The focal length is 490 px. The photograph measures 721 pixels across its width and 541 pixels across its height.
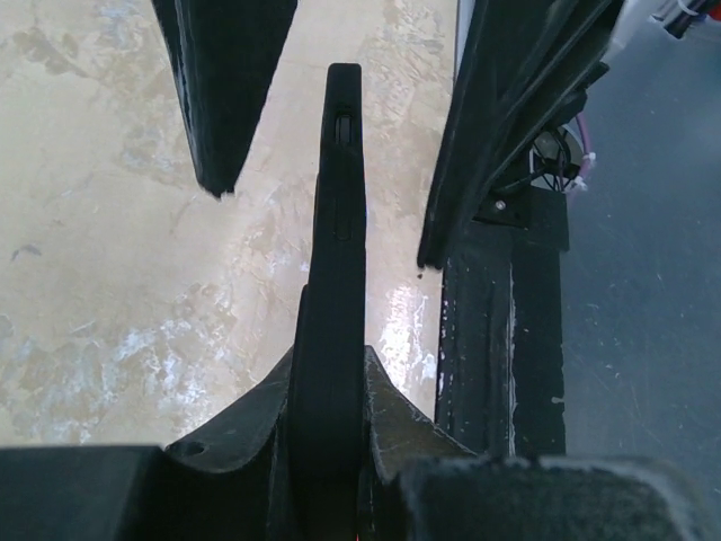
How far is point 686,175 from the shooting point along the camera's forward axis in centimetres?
54.1

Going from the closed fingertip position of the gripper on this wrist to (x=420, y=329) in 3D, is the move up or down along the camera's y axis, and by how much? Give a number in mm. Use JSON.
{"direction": "down", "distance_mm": 25}

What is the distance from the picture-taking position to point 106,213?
0.390 m

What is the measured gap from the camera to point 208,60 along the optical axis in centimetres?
12.0

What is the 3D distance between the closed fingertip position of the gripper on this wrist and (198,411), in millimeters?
244

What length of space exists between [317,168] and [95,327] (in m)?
0.227

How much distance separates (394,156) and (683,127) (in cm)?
36.7

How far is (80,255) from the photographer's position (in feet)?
1.225

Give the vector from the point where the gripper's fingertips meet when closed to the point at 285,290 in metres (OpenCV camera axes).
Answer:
(-0.054, -0.009, 0.252)

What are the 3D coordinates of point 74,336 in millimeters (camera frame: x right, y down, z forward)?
(-209, 48, 351)

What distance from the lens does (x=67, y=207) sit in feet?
1.260

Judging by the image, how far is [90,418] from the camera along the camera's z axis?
1.096 ft

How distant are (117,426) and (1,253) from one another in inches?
6.30

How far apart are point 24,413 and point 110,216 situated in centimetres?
15.7

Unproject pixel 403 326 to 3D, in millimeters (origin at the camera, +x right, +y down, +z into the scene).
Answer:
(37, 47, 411)

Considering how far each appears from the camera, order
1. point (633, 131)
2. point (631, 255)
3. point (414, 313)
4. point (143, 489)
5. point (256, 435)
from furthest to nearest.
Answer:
1. point (633, 131)
2. point (631, 255)
3. point (414, 313)
4. point (256, 435)
5. point (143, 489)

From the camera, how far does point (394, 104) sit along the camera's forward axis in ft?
1.632

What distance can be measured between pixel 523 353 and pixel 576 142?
0.817ft

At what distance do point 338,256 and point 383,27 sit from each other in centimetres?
50.0

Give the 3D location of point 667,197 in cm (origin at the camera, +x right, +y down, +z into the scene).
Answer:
(33.4, -7.9, 52.2)

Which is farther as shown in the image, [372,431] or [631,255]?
[631,255]

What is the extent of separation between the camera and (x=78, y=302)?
360mm

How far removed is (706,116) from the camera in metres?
0.586

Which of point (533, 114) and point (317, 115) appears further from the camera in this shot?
point (317, 115)

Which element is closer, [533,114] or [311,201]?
[533,114]

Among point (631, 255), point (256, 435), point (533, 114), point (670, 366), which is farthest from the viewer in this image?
point (631, 255)

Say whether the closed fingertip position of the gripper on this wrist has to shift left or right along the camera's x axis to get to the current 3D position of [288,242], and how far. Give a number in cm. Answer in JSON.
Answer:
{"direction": "left", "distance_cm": 5.4}
